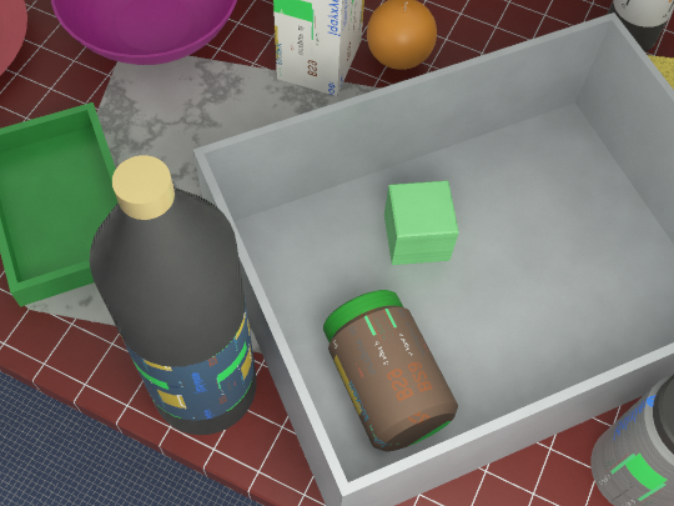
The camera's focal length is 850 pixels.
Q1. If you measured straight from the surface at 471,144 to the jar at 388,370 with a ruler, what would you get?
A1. 29.2 cm

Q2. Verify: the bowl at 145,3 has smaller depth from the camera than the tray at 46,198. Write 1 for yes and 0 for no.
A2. 0

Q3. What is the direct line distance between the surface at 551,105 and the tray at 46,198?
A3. 49.9 cm

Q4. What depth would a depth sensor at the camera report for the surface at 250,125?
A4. 84.5 cm

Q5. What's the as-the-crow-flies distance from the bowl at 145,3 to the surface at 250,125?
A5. 19.6 cm

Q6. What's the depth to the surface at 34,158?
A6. 81.4 cm

